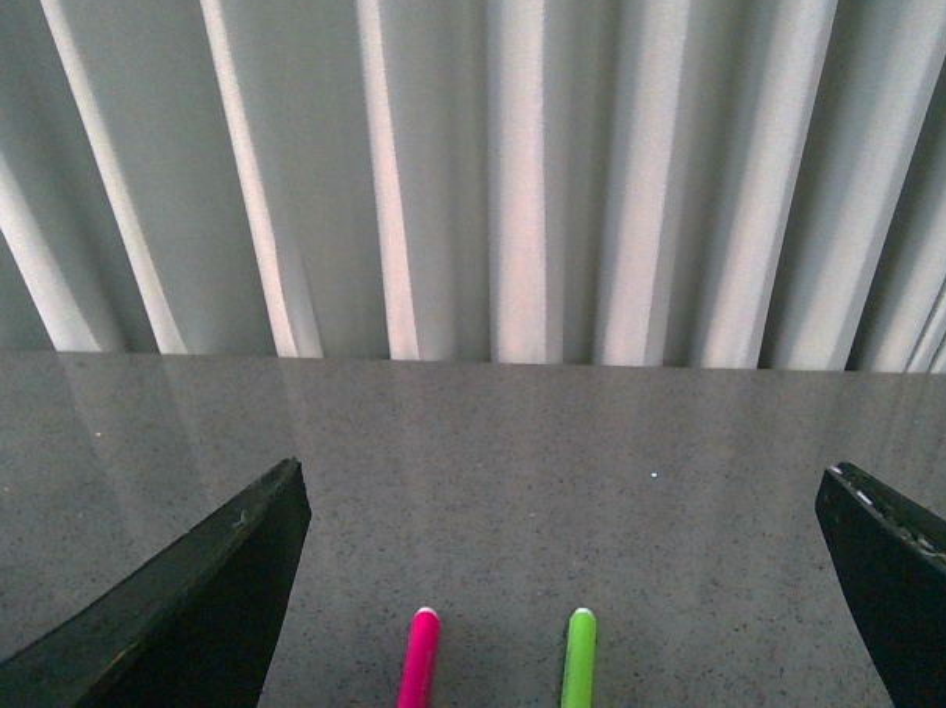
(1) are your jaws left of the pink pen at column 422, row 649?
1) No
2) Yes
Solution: 1)
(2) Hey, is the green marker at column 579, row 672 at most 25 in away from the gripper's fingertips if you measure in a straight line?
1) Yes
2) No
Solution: 1)
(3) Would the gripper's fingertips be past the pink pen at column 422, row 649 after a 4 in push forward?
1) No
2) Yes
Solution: 1)
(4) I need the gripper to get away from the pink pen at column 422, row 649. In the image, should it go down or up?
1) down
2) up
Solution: 2)
